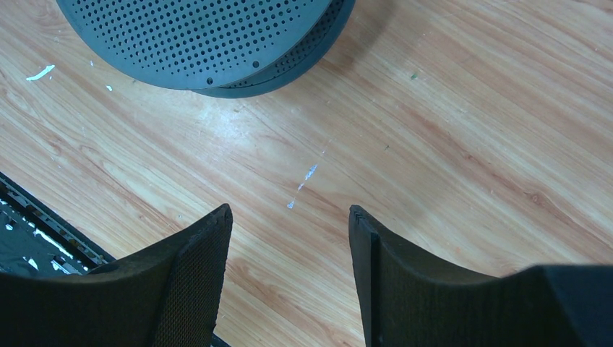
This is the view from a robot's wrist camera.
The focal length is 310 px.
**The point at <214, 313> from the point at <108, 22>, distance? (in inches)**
Approximately 7 inches.

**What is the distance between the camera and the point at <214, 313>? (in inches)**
The camera is 5 inches from the point at <214, 313>.

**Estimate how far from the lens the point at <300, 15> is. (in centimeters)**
Somewhere near 17 centimeters.

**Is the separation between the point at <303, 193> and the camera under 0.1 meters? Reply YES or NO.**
NO

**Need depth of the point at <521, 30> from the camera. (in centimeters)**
Maybe 21 centimeters.

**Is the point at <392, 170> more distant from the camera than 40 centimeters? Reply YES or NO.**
NO

